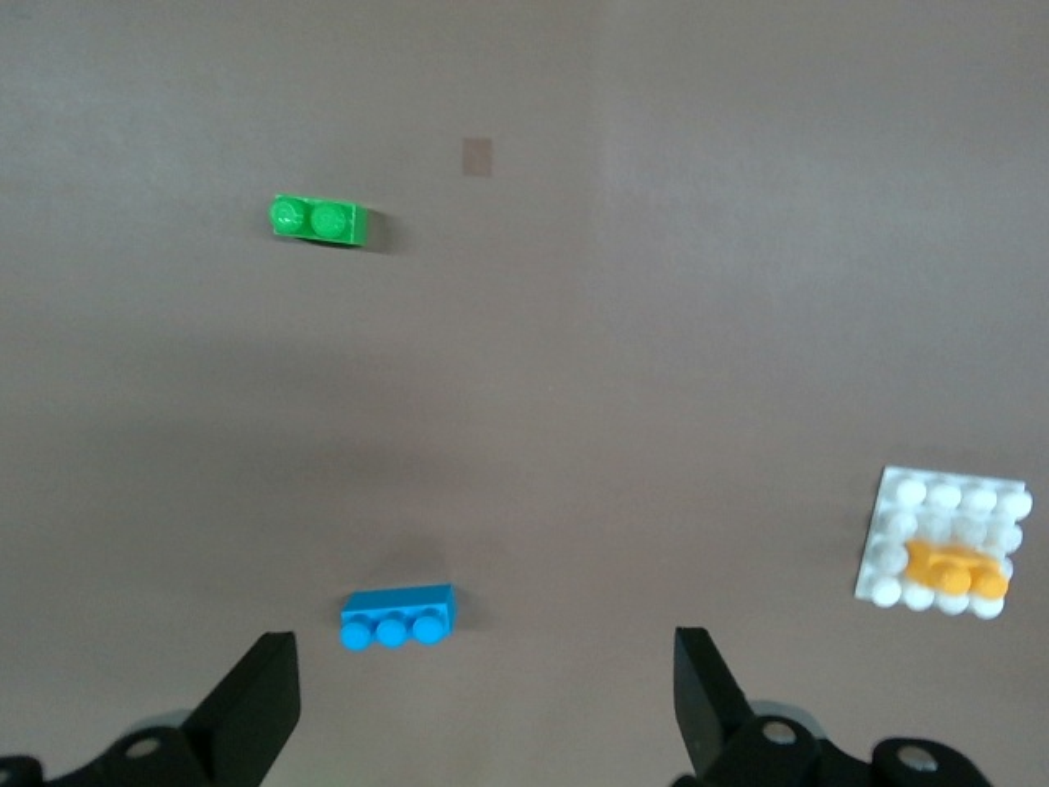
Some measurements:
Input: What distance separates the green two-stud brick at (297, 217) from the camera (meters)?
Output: 0.475 meters
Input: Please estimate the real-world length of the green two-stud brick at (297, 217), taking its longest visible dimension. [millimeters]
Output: 72 millimeters
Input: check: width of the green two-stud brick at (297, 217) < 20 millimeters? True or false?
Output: false
